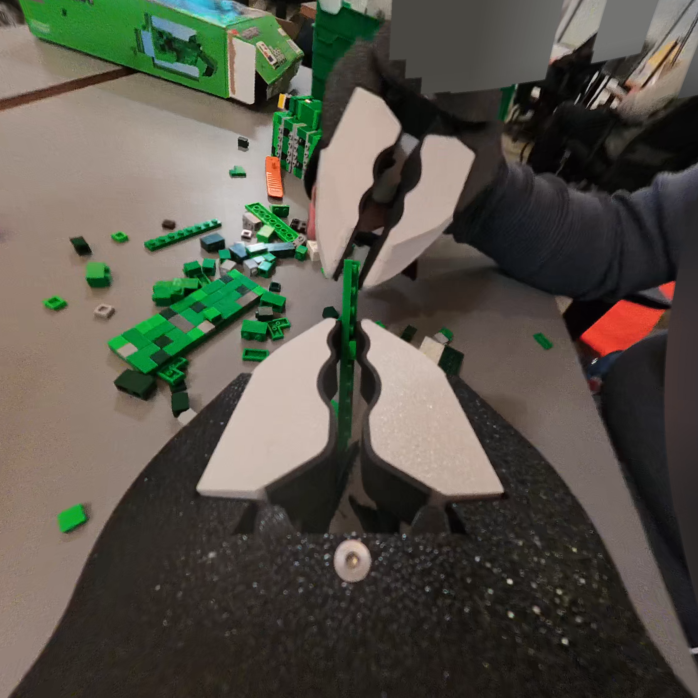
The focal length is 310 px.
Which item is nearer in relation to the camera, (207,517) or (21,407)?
(207,517)

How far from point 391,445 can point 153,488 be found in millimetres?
51

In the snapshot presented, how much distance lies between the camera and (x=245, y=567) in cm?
4.9

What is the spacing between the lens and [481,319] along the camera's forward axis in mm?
278

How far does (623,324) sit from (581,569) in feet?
5.85

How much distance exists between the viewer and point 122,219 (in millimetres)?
247

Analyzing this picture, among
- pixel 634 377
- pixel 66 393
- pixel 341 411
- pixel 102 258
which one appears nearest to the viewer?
pixel 341 411

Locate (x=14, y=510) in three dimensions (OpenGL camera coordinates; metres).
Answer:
(-0.138, -0.067, -0.129)

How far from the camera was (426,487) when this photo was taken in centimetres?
6.5

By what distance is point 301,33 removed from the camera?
164.5cm

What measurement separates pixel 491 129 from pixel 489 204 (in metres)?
0.12

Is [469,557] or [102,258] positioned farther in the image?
[102,258]

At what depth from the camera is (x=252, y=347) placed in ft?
0.67

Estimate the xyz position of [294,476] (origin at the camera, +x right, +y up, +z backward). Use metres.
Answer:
(-0.012, -0.027, -0.066)

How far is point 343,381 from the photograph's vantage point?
13.5 centimetres

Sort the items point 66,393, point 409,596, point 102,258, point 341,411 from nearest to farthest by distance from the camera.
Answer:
point 409,596 → point 341,411 → point 66,393 → point 102,258

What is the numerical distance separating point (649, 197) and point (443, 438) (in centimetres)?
36.0

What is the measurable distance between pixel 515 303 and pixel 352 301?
241mm

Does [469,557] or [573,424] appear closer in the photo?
[469,557]

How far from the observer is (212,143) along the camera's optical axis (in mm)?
358

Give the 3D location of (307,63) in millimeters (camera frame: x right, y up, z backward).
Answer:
(-241, 1656, -1778)

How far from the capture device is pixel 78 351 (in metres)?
0.17

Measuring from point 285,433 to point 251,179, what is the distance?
33.7 cm
